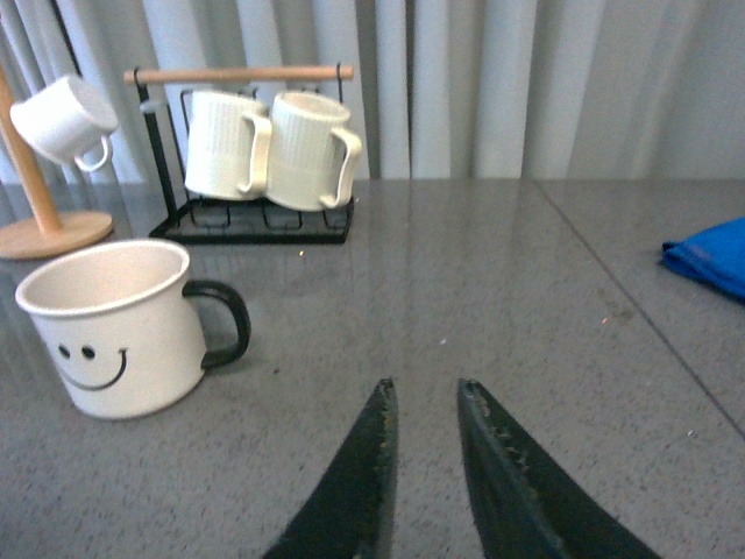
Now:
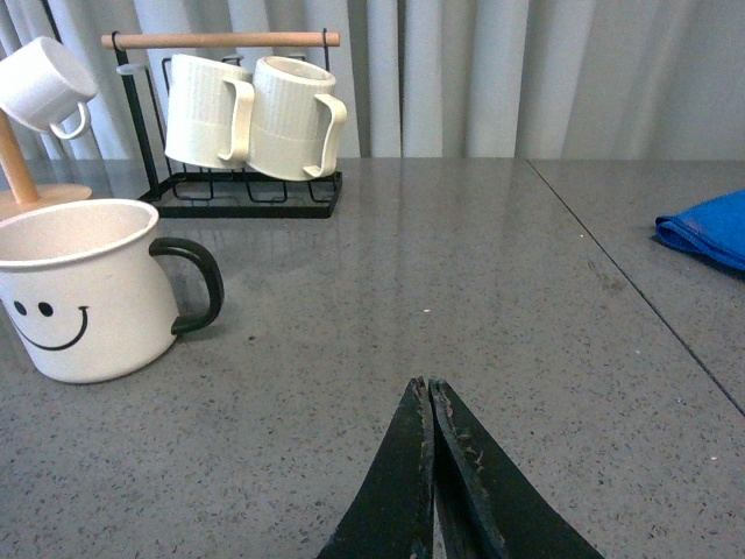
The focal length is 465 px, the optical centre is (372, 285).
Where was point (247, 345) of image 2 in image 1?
[272, 378]
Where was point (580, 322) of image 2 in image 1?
[591, 352]
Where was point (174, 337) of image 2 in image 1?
[202, 372]
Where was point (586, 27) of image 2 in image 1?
[590, 52]
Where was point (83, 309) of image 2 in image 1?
[122, 352]
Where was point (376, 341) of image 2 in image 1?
[396, 374]
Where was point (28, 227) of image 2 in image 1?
[68, 273]
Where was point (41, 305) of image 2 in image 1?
[84, 350]
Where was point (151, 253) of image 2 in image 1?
[184, 295]
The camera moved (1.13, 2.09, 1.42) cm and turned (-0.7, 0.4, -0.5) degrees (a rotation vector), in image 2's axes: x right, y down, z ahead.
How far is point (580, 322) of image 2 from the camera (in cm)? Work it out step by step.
Same point in image 1: (591, 352)
Lens distortion: small
Corrected for the turn = (591, 352) rotated by (0.7, -0.4, 0.5) degrees = (586, 348)
Parallax in y = 348 - 322 = 26 px
Pixels from centre = 348 - 285 = 63 px
Depth = (focal length * move down - pixels from centre * move ahead) / parallax = (465 * 2.09 - 63 * 1.42) / 26 = (971.85 - 89.46) / 26 = 882.39 / 26 = 33.9 cm
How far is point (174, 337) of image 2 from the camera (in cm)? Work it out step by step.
Same point in image 1: (202, 372)
Lens distortion: small
Corrected for the turn = (202, 372) rotated by (0.7, -0.4, 0.5) degrees = (198, 365)
Parallax in y = 365 - 337 = 28 px
Pixels from centre = 365 - 285 = 80 px
Depth = (focal length * move down - pixels from centre * move ahead) / parallax = (465 * 2.09 - 80 * 1.42) / 28 = (971.85 - 113.6) / 28 = 858.25 / 28 = 30.7 cm
